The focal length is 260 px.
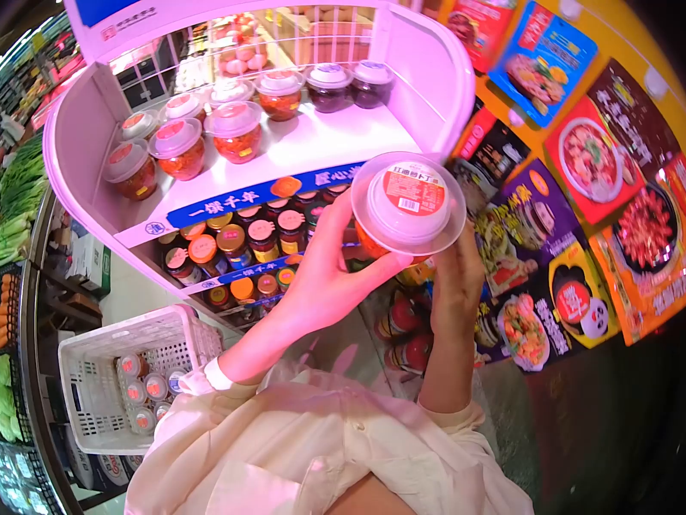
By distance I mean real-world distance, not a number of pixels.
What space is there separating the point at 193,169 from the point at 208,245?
179 mm

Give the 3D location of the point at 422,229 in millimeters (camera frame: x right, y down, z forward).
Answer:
(67, -23, 212)

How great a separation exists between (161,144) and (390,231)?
0.389 metres

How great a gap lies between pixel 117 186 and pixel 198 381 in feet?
1.169

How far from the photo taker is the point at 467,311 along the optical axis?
0.218 m

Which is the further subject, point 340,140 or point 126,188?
point 340,140

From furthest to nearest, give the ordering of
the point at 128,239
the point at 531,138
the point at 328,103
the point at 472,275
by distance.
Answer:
the point at 328,103 → the point at 531,138 → the point at 128,239 → the point at 472,275

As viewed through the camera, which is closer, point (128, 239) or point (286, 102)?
point (128, 239)

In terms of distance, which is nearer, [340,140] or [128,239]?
[128,239]

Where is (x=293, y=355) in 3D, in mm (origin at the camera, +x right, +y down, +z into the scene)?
(-245, 492, 1242)

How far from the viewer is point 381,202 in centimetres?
21.1

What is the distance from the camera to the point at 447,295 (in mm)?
216

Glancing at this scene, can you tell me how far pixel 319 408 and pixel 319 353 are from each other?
1071 mm

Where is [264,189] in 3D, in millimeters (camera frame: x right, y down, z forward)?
(-120, -106, 384)

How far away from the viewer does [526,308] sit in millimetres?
443

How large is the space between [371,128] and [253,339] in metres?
0.474

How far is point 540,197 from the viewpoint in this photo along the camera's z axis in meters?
0.402

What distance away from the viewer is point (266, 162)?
1.450 feet

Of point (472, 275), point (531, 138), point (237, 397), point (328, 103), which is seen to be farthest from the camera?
point (328, 103)

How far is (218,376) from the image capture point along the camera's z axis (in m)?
0.248

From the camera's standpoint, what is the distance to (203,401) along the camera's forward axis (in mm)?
232

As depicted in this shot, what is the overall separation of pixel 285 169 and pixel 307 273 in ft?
0.944

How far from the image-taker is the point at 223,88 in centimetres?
56.5
